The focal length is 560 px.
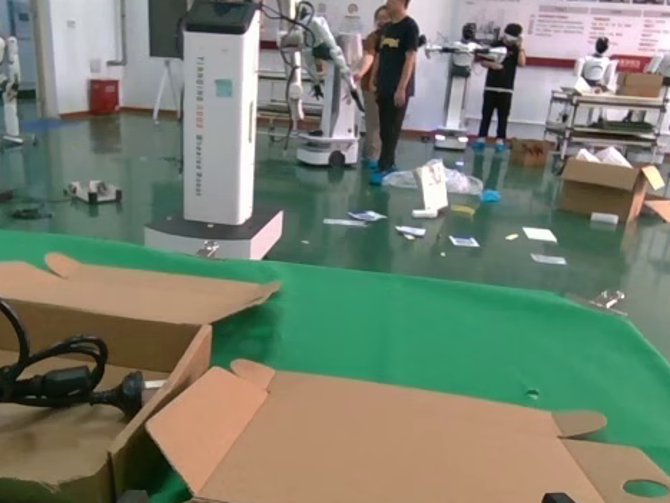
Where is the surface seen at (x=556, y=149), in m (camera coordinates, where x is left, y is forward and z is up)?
(-2.393, 6.261, 1.099)

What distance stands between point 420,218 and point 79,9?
16.353ft

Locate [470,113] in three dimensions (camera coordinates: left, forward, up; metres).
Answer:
(-1.539, 6.572, 1.568)

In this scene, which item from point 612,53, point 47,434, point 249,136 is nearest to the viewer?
point 47,434

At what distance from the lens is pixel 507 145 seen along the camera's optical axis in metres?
6.571

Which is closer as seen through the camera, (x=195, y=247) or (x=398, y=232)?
(x=195, y=247)

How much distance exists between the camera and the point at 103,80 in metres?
6.765

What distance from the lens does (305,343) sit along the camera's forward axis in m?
0.567

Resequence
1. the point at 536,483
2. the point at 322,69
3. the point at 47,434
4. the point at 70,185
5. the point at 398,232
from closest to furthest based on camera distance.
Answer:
the point at 536,483
the point at 47,434
the point at 398,232
the point at 70,185
the point at 322,69

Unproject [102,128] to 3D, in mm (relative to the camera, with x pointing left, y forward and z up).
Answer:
(2641, 6258, 1397)

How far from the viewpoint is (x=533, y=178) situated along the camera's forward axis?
5.697 m

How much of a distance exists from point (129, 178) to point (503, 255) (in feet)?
9.866

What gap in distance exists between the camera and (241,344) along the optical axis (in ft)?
1.826

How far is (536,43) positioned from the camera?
6.466 metres

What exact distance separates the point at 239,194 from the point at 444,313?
202.9cm

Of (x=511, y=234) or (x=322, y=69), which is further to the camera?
(x=322, y=69)

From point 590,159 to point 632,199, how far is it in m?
0.430

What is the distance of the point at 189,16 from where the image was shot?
7.760ft

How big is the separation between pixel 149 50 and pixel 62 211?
12.317 feet

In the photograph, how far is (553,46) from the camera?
644.6 cm

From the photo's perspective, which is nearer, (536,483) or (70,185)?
(536,483)

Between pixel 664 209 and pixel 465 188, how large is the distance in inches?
62.79

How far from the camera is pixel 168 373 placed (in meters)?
0.493
